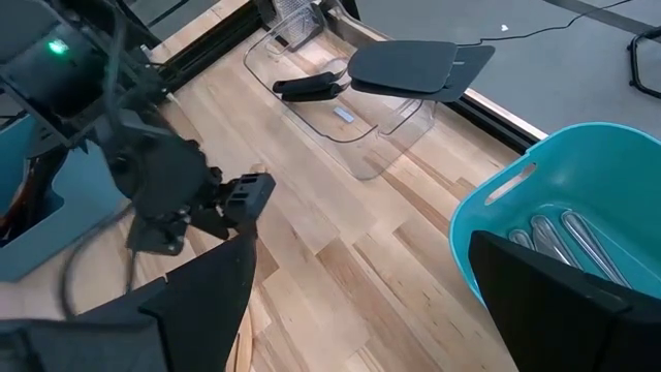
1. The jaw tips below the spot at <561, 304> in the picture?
no
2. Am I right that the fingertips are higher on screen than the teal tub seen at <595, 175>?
no
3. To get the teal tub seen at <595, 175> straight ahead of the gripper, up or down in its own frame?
down
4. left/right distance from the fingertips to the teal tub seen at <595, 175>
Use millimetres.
241 millimeters to the right
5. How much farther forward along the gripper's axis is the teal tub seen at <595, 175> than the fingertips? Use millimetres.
210 millimeters
